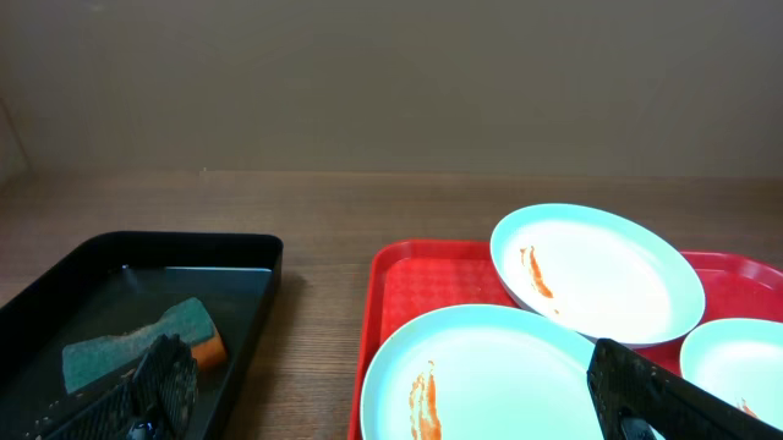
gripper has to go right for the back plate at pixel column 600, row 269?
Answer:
yes
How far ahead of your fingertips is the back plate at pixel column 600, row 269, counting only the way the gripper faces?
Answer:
approx. 26 centimeters
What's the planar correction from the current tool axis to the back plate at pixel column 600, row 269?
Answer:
21 centimeters right; 15 centimeters down
